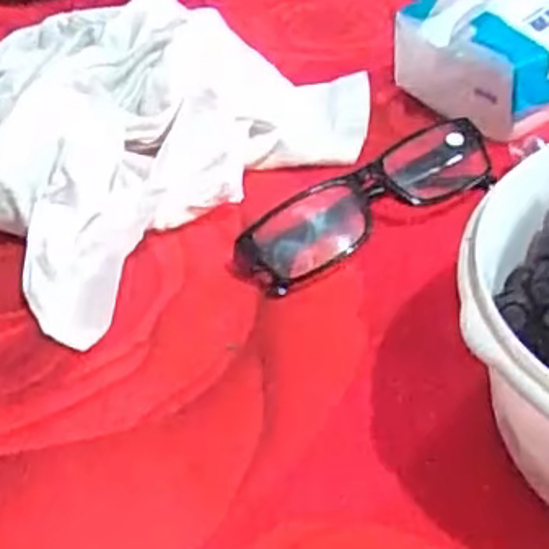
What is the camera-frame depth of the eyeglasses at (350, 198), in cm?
42.8
